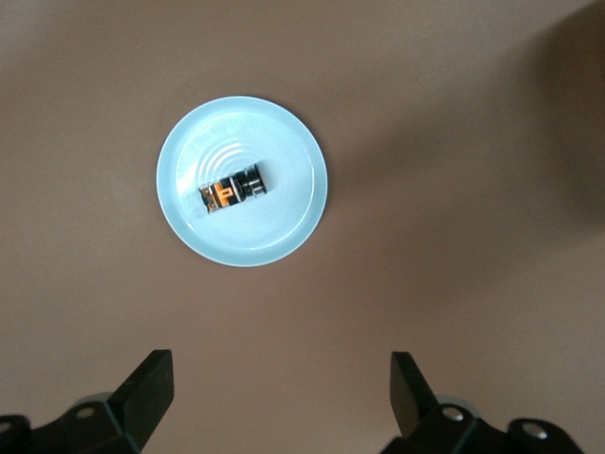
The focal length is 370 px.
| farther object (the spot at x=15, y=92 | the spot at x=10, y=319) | the spot at x=10, y=319 |
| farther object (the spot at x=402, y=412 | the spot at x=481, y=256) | the spot at x=481, y=256 |
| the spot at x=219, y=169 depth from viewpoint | 412 millimetres |
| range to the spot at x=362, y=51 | 393 millimetres |
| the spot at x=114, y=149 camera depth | 405 millimetres |
